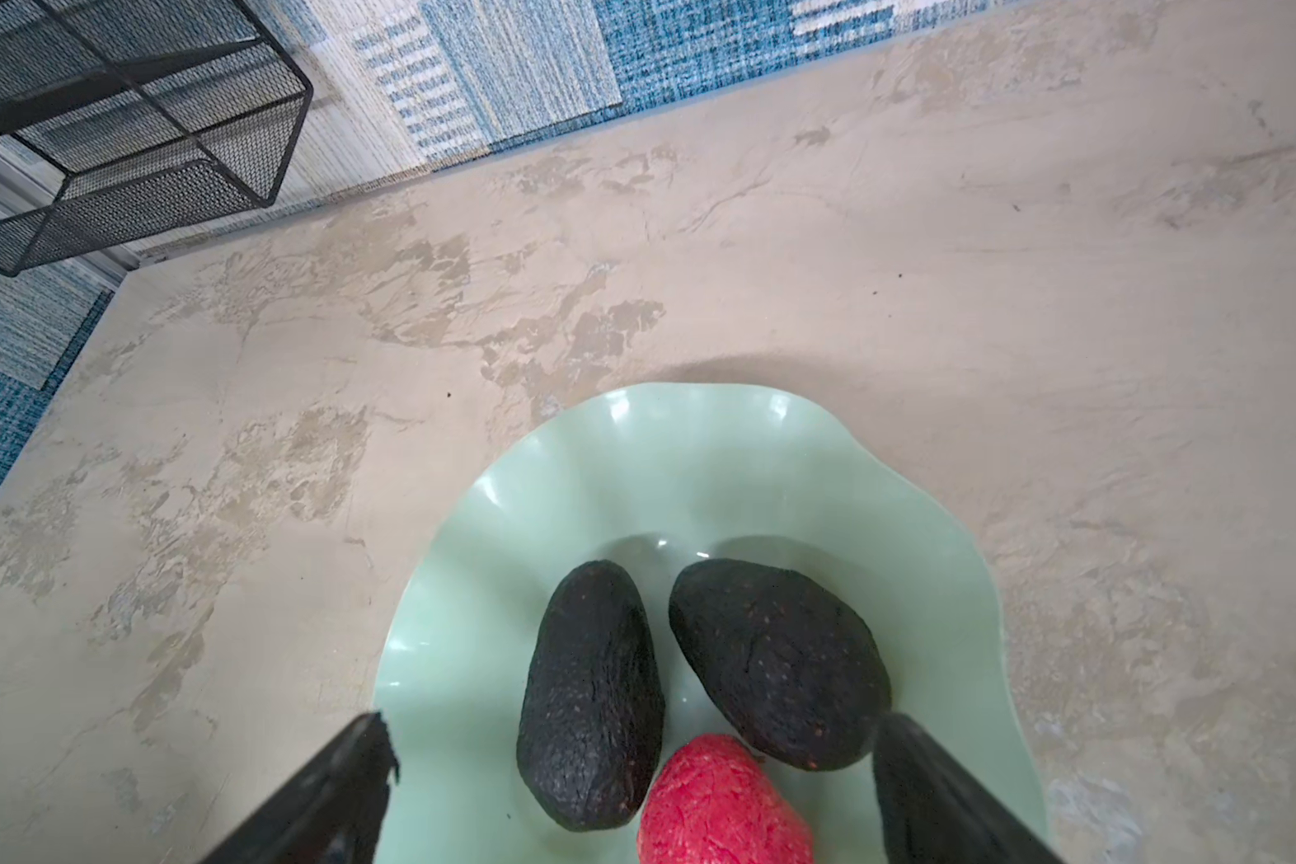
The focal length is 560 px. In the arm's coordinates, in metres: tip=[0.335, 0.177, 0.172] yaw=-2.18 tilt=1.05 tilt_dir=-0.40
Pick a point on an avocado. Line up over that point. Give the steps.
Avocado: at (588, 747)
Where the gripper would land: (737, 776)
Gap right in the picture ≈ -0.052 m
Gap up in the picture ≈ 0.009 m
Picture right, in the arm's axes = (cos(yaw), sin(yaw)) = (cos(-2.18), sin(-2.18)) = (-0.572, -0.820)
Picture up, in the arm's axes = (-sin(yaw), cos(yaw)) = (0.820, -0.572)
Move = gap right × picture right + gap up × picture up = -0.052 × (-0.572, -0.820) + 0.009 × (0.820, -0.572) = (0.037, 0.037) m
Goal = tip + move = (0.335, 0.177) + (0.037, 0.037) = (0.372, 0.214) m
Length of the move = √(0.037² + 0.037²) = 0.052 m
Already lined up (within 0.02 m)? 0.052 ≥ 0.02, so no
